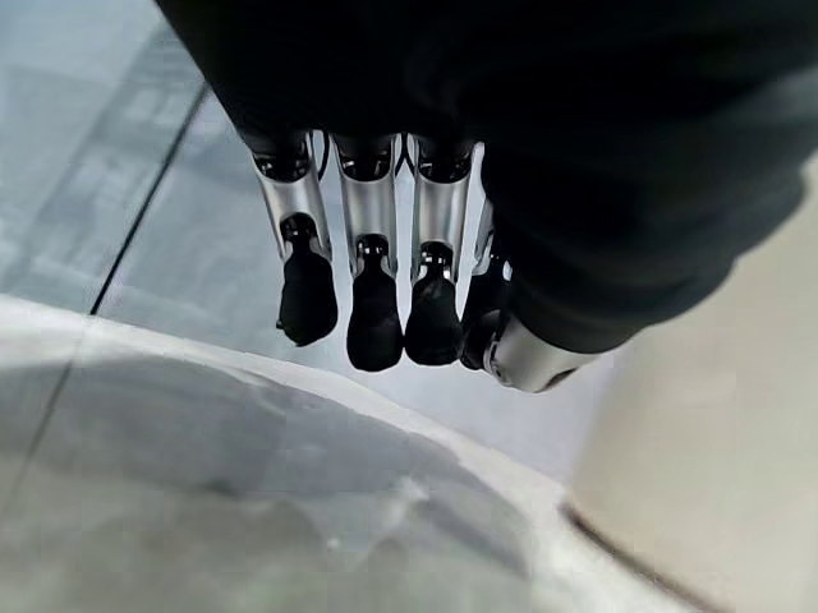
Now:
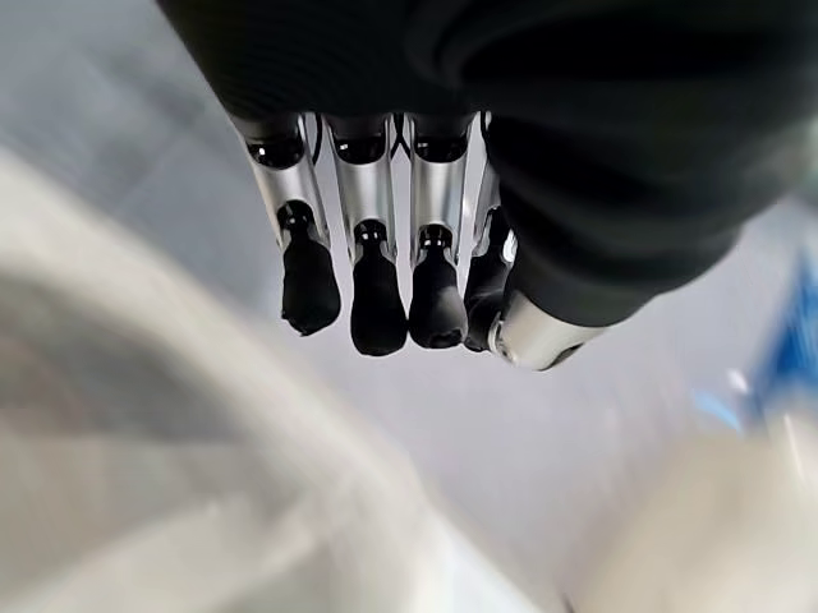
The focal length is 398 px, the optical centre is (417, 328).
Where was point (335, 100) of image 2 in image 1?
on the gripper
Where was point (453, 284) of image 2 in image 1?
moved
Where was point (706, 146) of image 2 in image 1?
on the gripper
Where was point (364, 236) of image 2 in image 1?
moved
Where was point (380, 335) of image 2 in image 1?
moved
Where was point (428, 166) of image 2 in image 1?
moved
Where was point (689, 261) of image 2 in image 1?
on the gripper
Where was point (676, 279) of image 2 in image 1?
on the gripper
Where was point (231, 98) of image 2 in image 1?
on the gripper
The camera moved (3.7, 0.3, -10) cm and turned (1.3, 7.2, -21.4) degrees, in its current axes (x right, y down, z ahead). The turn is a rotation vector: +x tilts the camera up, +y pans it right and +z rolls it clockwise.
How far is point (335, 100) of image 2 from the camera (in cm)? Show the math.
In image 1: it moves with the camera, so can't triangulate
Depth by eye ≈ 6.4 cm
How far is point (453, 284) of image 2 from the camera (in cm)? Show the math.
In image 1: it moved, so can't triangulate
Depth by eye ≈ 12.6 cm
